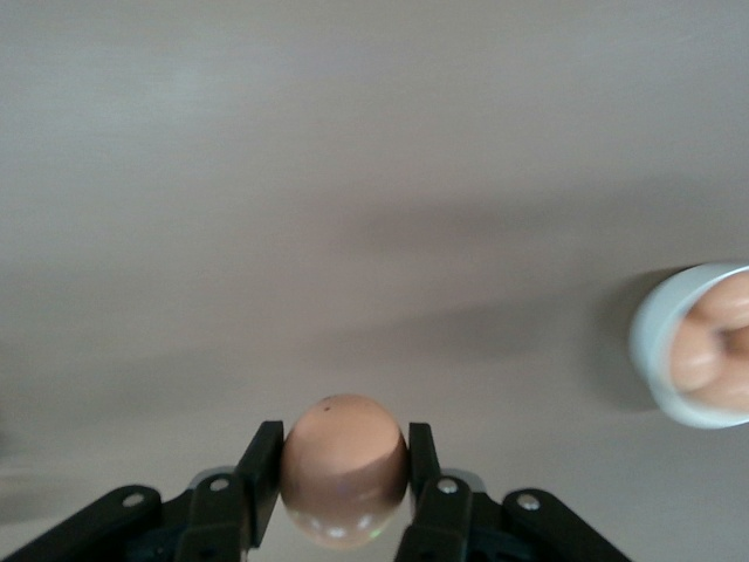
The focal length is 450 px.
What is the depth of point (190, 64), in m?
0.27
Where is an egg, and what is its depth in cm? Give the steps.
Position in the image: (723, 305)
Opposite edges: (722, 281), (722, 328)
Size in the image = 328 - 281 = 47 px
Actual size ≈ 3.3 cm
Distance = focal length * actual size / size in the image = 450 * 3.3 / 47 = 31.6 cm
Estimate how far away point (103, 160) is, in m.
0.28
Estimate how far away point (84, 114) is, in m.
0.27
